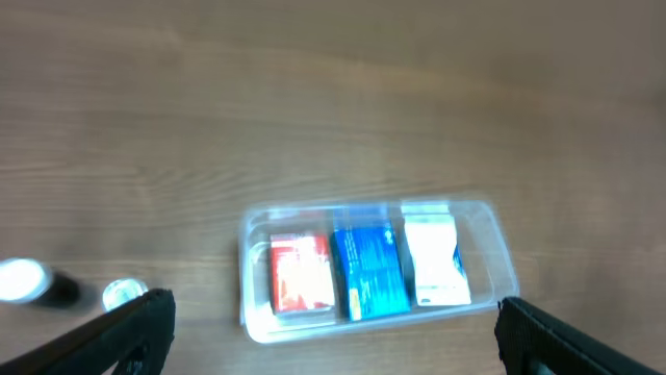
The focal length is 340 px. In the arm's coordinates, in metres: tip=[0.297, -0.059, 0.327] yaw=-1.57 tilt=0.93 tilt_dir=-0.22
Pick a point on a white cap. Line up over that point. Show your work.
White cap: at (26, 276)
Going straight down, the gripper lands at: (249, 336)
Gap right in the picture ≈ -0.186 m
Gap up in the picture ≈ 0.037 m
Picture right, in the arm's axes = (cos(yaw), sin(yaw)) = (cos(-1.57), sin(-1.57)) = (0.001, -1.000)
Picture up, in the arm's axes = (-sin(yaw), cos(yaw)) = (1.000, 0.001)
Move = gap right * picture right + gap up * picture up = -0.186 * (0.001, -1.000) + 0.037 * (1.000, 0.001) = (0.037, 0.186) m
Target = tip + move = (0.297, -0.059) + (0.037, 0.186) = (0.334, 0.127) m
Distance to move = sqrt(0.037^2 + 0.186^2) = 0.190 m
Already lined up (within 0.02 m)? 0.190 >= 0.02, so no
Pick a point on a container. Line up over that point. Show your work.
Container: at (310, 219)
Going straight down, the gripper lands at: (249, 336)
Gap right in the picture ≈ 0.067 m
Gap up in the picture ≈ 0.151 m
Picture right, in the arm's axes = (cos(yaw), sin(yaw)) = (cos(-1.57), sin(-1.57)) = (0.001, -1.000)
Picture up, in the arm's axes = (-sin(yaw), cos(yaw)) = (1.000, 0.001)
Move = gap right * picture right + gap up * picture up = 0.067 * (0.001, -1.000) + 0.151 * (1.000, 0.001) = (0.151, -0.067) m
Target = tip + move = (0.297, -0.059) + (0.151, -0.067) = (0.448, -0.126) m
Distance to move = sqrt(0.151^2 + (-0.067)^2) = 0.165 m
Already lined up (within 0.02 m)? 0.165 >= 0.02, so no
